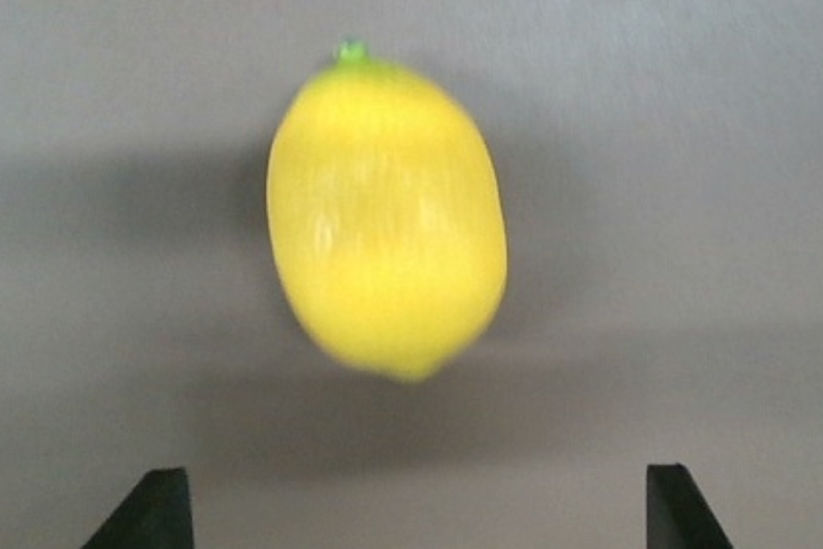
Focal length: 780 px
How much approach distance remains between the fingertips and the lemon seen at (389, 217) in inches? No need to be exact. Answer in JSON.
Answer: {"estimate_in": 1}
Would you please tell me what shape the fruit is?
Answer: It is oval, with a small pointed tip at one end.
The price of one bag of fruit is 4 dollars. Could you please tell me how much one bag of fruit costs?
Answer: 4 dollars
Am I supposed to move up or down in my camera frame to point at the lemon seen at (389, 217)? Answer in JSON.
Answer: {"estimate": "up"}
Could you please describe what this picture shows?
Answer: A yellow lemon with a green stem tip rests on a plain grey surface, with two dark gripper tips visible at the bottom edge.
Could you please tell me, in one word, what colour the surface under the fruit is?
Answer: Grey
